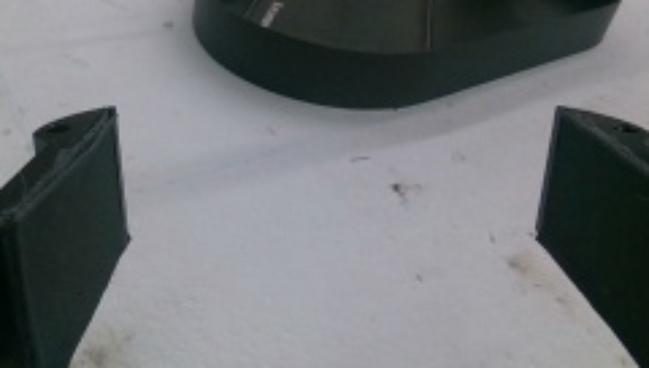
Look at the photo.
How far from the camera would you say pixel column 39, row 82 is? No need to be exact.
It's roughly 24 cm from the lens.
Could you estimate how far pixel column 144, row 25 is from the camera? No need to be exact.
29 cm from the camera.
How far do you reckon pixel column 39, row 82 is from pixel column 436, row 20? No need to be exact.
About 23 cm.
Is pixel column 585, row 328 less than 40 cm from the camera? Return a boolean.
true
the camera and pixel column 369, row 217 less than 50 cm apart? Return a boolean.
true
